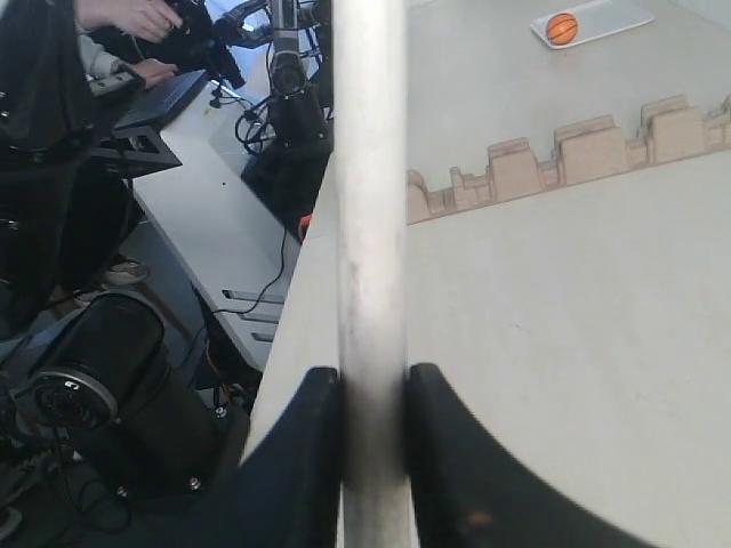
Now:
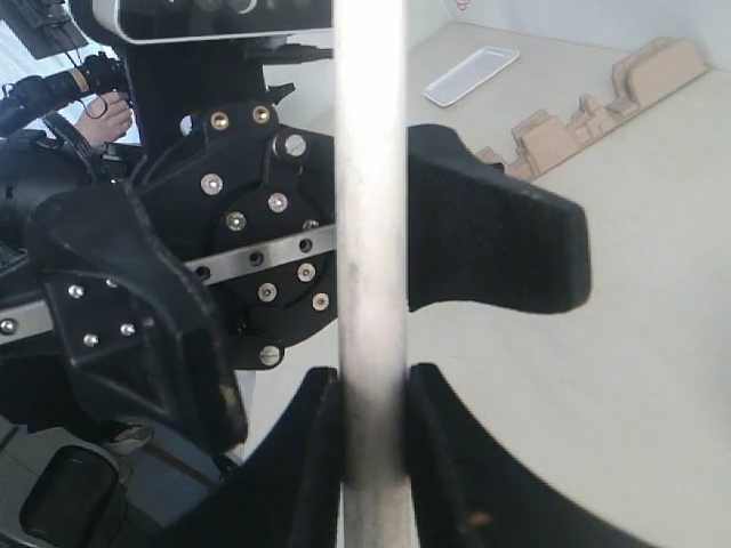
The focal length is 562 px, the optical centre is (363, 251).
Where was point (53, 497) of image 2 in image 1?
[102, 340]
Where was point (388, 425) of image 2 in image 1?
moved
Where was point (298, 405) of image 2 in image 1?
on the gripper
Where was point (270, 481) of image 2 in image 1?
on the gripper
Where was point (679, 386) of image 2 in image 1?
out of view
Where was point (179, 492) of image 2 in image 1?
hidden
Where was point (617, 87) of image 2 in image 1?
out of view
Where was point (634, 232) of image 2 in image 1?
out of view
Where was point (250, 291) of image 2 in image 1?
moved
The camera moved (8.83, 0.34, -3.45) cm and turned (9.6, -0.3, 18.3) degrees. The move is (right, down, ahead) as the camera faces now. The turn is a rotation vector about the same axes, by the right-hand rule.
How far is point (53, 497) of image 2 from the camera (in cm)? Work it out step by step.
Same point in image 1: (102, 340)
Lens distortion: small
Corrected for the turn = (102, 340) rotated by (-9.6, 0.3, -18.3) degrees = (150, 521)
Parallax in x = 150 − 53 = 97 px
Pixels from centre = 150 − 363 = -213 px
Depth = (focal length × move right − pixels from centre × move ahead) / parallax = (562 × 8.83 − (-213) × (-3.45)) / 97 = (4962.46 − 734.85) / 97 = 4227.61 / 97 = 43.6 cm
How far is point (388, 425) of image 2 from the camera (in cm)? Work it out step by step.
Same point in image 1: it moved, so can't triangulate
Depth by eye ≈ 10.4 cm
